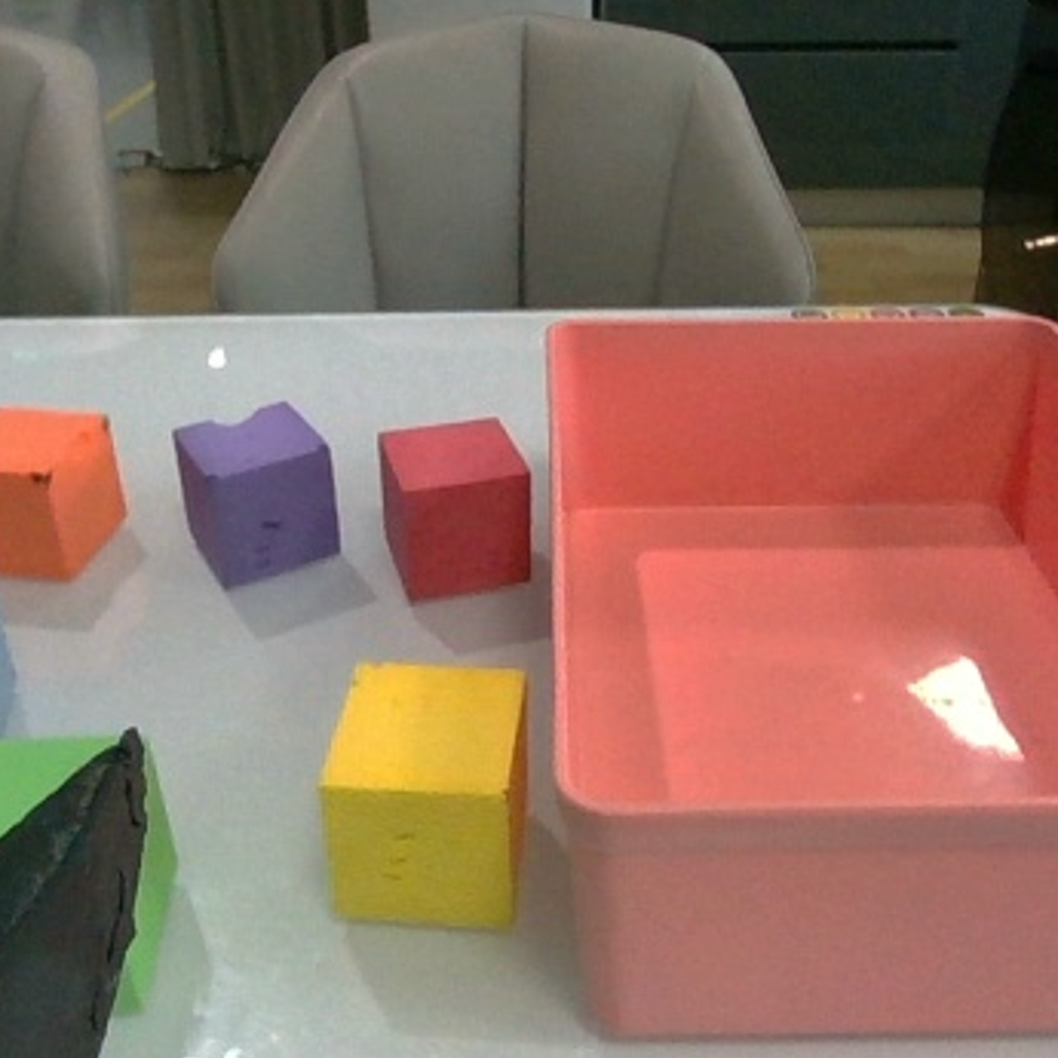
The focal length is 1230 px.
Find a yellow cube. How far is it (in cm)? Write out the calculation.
Position in the image: (430, 789)
Opposite edges: (415, 923), (429, 666)
Span in pixels = √((429 − 415)² + (923 − 666)²) = 257 px
Physical span ≈ 8.5 cm
Distance = focal length × physical span / span in pixels = 1230 × 8.5 / 257 = 40.7 cm
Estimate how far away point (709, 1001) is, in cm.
35.6
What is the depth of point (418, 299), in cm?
105.0
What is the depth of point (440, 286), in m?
1.052
